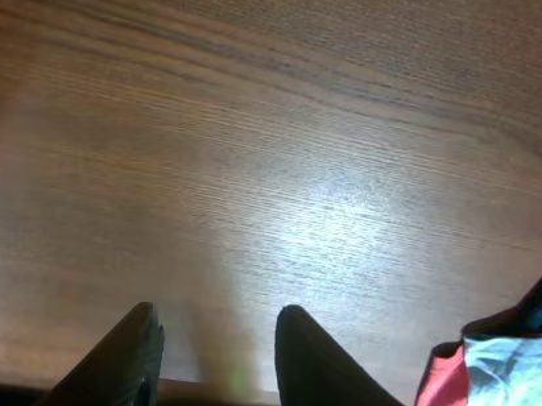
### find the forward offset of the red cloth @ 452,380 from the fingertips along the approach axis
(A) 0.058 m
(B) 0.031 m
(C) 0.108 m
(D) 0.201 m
D

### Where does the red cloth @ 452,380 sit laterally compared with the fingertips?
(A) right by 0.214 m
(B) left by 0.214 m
A

